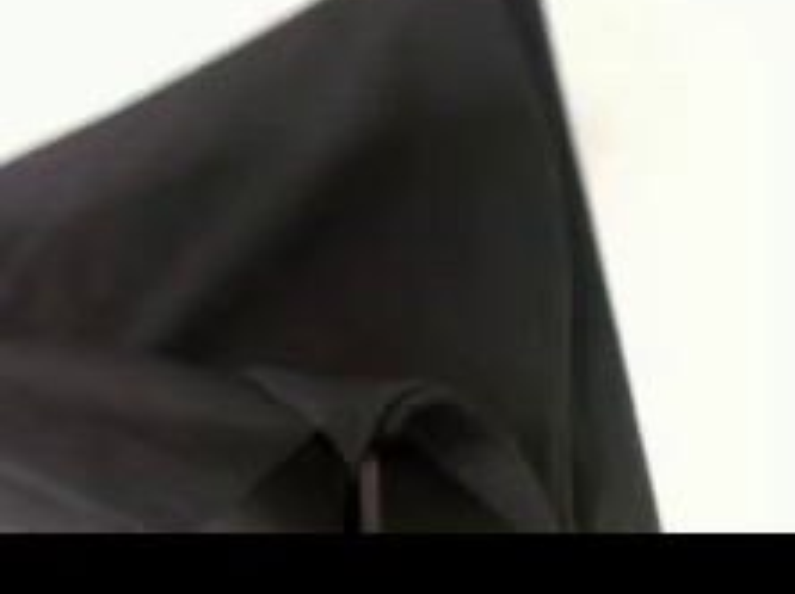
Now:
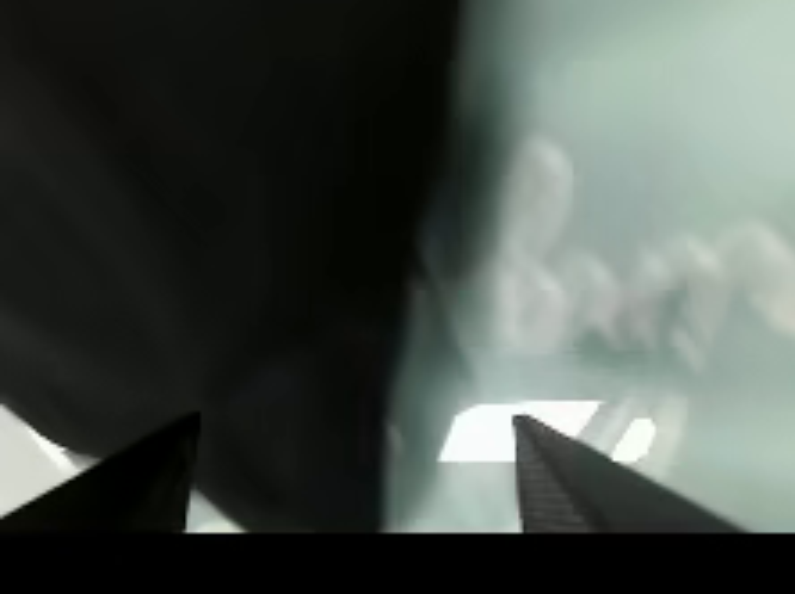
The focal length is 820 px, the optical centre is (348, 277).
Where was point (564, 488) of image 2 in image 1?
on the gripper
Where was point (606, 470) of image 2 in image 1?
on the gripper
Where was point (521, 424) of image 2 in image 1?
on the gripper
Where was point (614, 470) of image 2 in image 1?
on the gripper
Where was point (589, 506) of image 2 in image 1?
on the gripper
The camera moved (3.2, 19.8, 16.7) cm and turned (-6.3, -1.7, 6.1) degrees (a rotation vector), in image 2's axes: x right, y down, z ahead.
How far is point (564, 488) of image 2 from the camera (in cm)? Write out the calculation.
Same point in image 1: it moves with the camera, so can't triangulate
Depth by eye ~ 16.1 cm
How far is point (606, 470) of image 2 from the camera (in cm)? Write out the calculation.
Same point in image 1: it moves with the camera, so can't triangulate
Depth by eye ~ 15.8 cm
